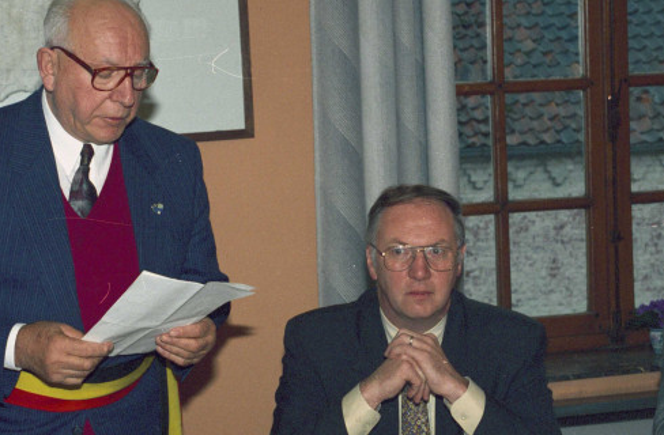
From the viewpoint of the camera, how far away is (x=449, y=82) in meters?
3.32

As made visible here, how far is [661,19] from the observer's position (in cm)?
383

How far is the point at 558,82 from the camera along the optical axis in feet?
12.2

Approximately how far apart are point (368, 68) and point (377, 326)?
1.11 m

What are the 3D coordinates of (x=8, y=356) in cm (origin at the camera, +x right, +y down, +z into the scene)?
(-63, 27, 189)

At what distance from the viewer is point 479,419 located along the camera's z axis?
212cm

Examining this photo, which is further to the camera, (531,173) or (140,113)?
(531,173)

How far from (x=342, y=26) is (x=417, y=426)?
1.46 metres

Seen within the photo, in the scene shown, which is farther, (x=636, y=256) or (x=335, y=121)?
(x=636, y=256)

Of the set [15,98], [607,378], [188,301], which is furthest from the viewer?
[607,378]

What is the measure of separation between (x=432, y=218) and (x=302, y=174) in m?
1.00

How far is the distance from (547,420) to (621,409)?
1403mm

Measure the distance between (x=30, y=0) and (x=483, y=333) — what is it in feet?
5.59

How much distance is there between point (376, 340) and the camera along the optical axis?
94.4 inches

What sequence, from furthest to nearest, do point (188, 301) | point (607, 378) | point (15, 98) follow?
point (607, 378), point (15, 98), point (188, 301)

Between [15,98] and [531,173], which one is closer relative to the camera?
[15,98]

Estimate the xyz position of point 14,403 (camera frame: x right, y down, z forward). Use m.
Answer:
(-0.65, 0.38, 1.97)

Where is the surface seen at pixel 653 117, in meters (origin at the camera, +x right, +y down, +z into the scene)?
(1.27, -0.39, 3.87)

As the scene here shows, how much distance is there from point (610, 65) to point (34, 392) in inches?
103

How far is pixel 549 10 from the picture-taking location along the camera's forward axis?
3.75 m

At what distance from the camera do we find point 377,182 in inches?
128

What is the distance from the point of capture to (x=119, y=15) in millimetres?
2025

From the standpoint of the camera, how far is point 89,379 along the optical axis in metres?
2.03
